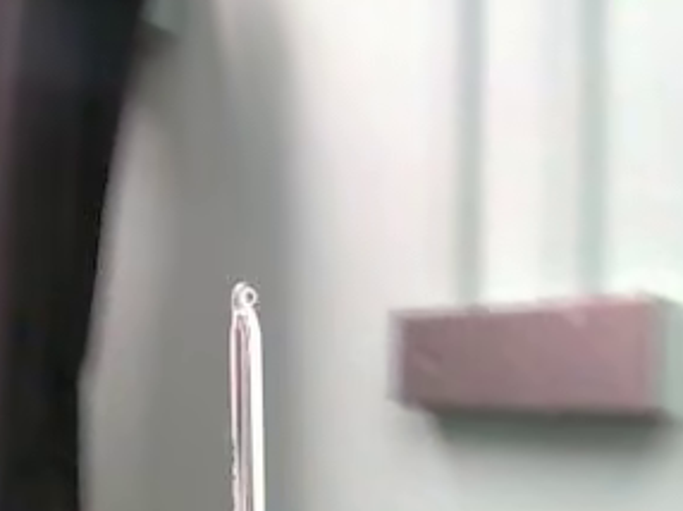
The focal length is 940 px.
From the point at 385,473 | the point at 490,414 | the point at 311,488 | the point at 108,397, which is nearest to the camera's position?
the point at 490,414

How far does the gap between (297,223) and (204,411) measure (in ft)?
0.960

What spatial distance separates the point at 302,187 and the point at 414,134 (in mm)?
183

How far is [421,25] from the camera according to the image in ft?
3.276

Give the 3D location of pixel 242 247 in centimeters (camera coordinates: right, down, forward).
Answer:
(-12.8, -1.1, 120.0)

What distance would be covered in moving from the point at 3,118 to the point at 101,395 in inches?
20.98

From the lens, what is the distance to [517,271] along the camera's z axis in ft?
2.822

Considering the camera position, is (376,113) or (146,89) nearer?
(376,113)

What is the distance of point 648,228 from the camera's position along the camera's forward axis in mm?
769

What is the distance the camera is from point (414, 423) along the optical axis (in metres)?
0.929

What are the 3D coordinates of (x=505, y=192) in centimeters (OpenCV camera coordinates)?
(14.4, -5.6, 88.3)

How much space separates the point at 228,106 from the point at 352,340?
42.2 cm

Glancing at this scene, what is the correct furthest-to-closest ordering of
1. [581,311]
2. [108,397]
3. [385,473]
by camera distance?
[108,397]
[385,473]
[581,311]

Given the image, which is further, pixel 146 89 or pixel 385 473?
pixel 146 89

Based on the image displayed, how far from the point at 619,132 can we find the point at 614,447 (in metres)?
0.251

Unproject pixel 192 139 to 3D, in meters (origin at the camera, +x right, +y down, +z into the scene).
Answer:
(-0.214, -0.165, 1.336)

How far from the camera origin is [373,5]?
1066 mm

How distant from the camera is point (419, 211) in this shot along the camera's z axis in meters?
0.963

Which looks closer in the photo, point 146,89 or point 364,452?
point 364,452

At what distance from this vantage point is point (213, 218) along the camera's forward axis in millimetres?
1261

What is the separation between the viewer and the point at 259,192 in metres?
1.188

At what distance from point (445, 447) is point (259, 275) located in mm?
367

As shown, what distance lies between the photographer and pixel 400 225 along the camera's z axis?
0.982 meters
